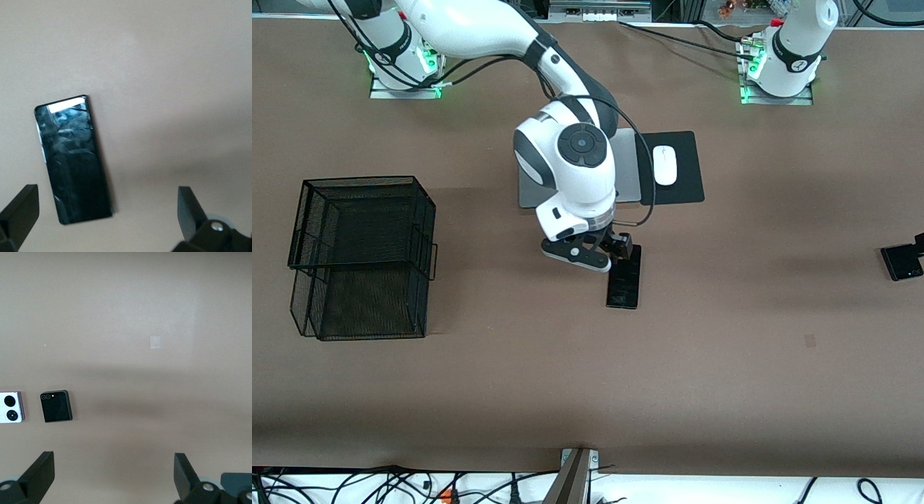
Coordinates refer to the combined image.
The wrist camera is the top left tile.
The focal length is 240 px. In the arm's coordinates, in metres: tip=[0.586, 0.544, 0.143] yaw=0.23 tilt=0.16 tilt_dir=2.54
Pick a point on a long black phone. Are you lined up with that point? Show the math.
Long black phone: pixel (74, 159)
Going straight down, the gripper lands at: (129, 152)
Offset right in the picture ≈ -0.070 m
Offset up in the picture ≈ -0.007 m
Picture right, in the arm's axes = (cos(yaw), sin(yaw)) = (cos(0.23), sin(0.23)) = (0.974, 0.228)
Picture up, in the arm's axes = (-sin(yaw), cos(yaw)) = (-0.228, 0.974)
Move = offset right · picture right + offset up · picture up = -0.070 · (0.974, 0.228) + (-0.007) · (-0.228, 0.974) = (-0.067, -0.023) m
Goal = tip + move = (0.586, 0.544) + (-0.067, -0.023) = (0.519, 0.521) m
Length of the move = √((-0.067)² + (-0.023)²) = 0.071 m
Lined up (within 0.02 m)? 0.071 ≥ 0.02, so no
